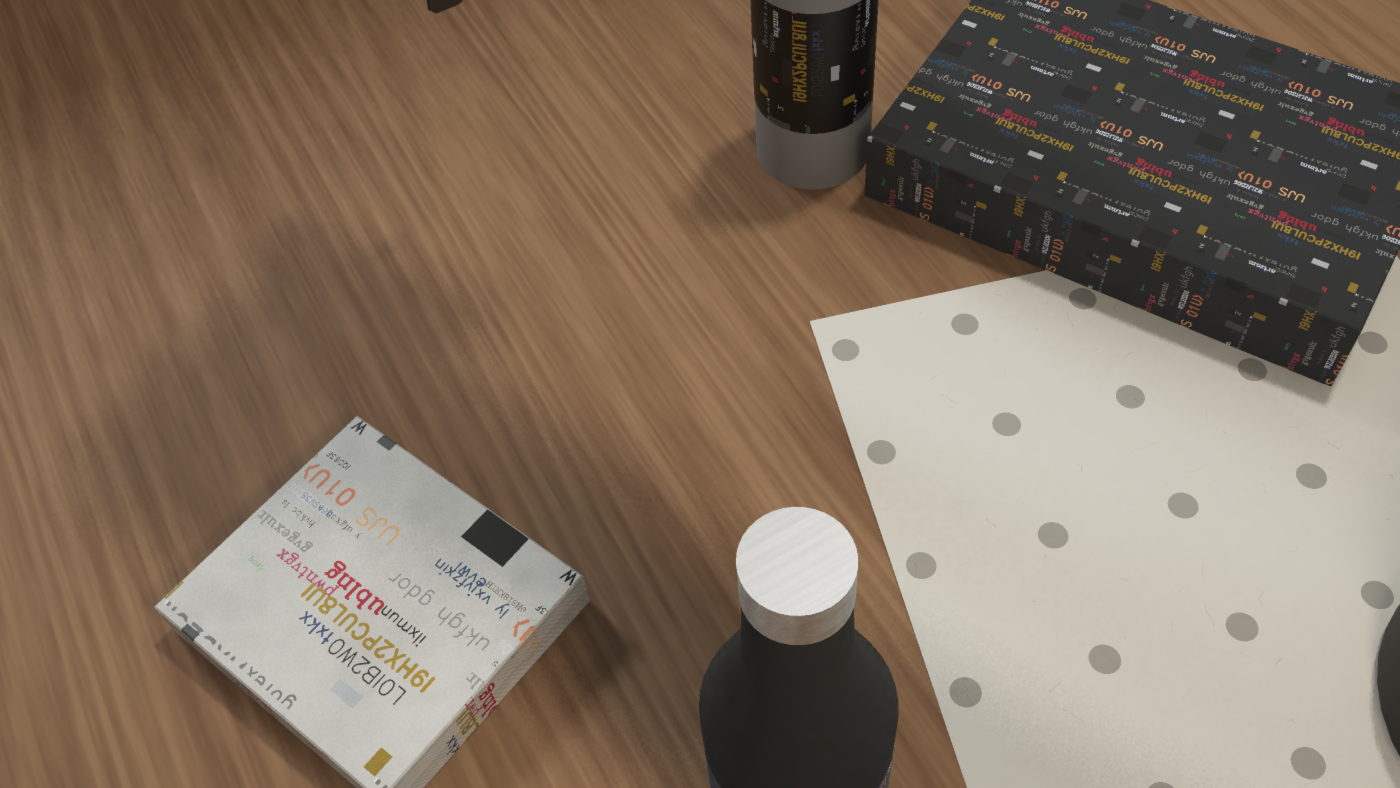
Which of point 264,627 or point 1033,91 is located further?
point 1033,91

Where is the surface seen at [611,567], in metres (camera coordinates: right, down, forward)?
(-0.038, 0.075, 0.605)

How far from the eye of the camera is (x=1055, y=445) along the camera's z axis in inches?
24.59

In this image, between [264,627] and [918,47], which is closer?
[264,627]

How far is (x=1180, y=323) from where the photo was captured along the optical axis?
0.655 meters

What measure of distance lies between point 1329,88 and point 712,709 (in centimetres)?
47.1

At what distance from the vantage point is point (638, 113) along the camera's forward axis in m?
0.761

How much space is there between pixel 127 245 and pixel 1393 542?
0.623 meters

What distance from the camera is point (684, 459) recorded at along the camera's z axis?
634mm

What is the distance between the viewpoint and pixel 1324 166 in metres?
0.650

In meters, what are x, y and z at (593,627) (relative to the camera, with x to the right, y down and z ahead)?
(-0.045, 0.099, 0.590)

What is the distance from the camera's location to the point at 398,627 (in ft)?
1.864

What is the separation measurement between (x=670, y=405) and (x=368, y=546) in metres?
0.152

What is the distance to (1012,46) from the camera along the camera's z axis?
70.8cm

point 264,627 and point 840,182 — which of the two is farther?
point 840,182

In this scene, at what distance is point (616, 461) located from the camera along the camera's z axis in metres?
0.635

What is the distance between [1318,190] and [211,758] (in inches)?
21.46

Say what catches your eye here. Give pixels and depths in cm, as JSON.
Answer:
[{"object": "box", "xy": [375, 609], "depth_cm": 57.3}]
